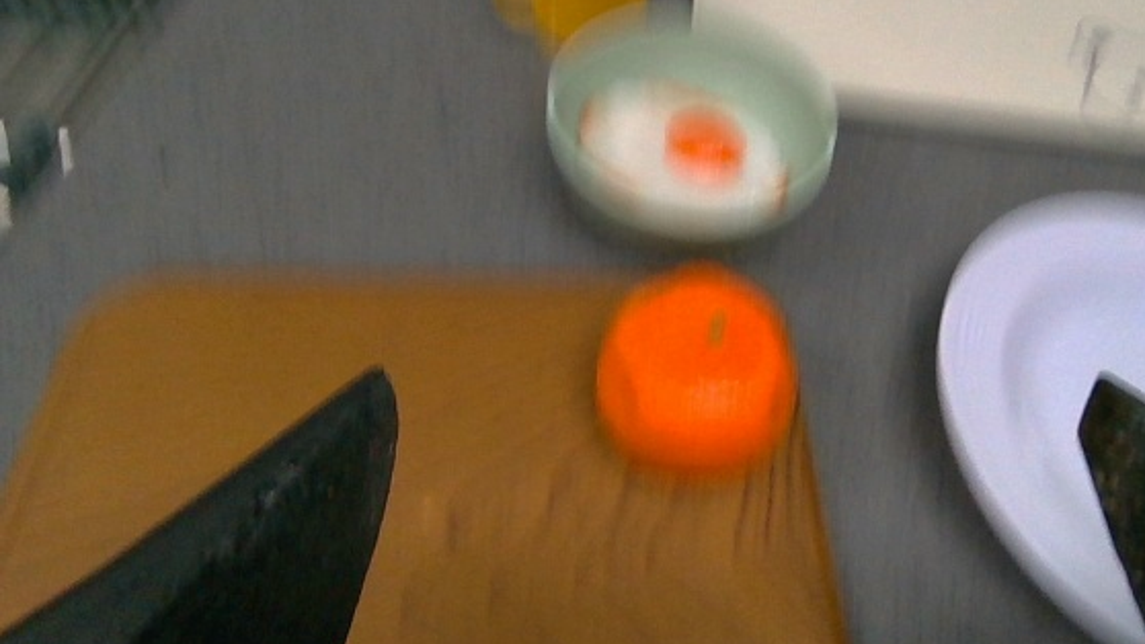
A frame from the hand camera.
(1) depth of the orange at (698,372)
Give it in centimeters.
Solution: 28.5
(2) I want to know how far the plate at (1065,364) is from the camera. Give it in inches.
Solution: 14.9
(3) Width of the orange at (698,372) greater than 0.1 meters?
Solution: No.
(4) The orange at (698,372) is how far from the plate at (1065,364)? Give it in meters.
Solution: 0.199
